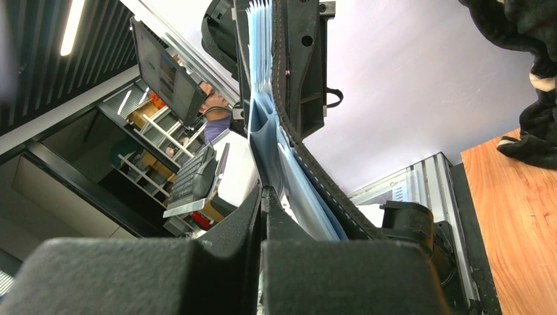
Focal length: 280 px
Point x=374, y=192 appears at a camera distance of 29.5 in.
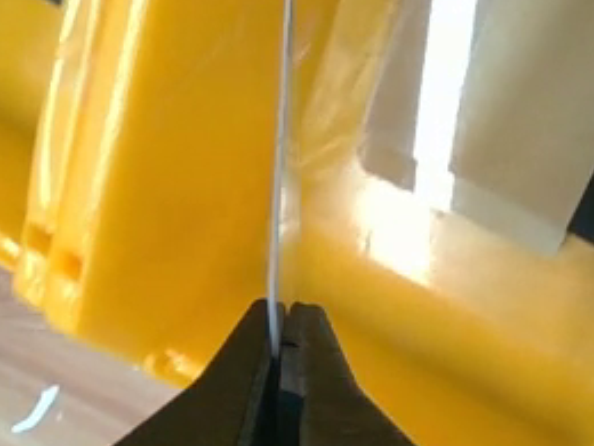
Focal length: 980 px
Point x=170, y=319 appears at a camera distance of 9.3 in.
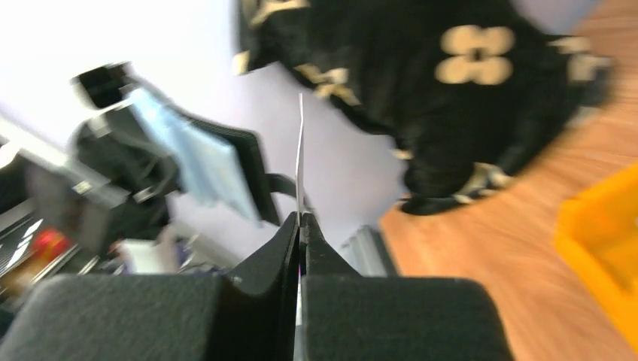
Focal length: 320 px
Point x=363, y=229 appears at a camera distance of 33.3 in.
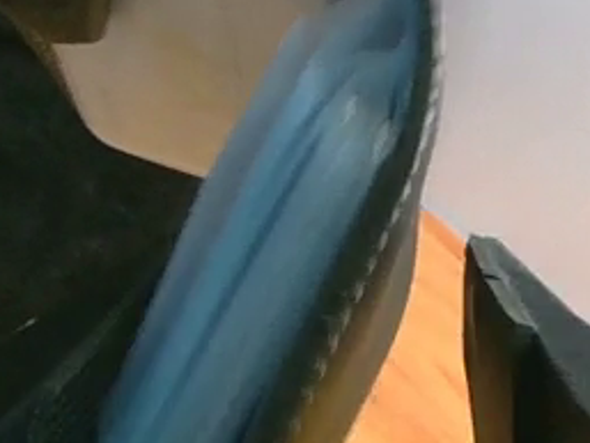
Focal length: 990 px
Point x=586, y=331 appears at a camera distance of 4.1 in.
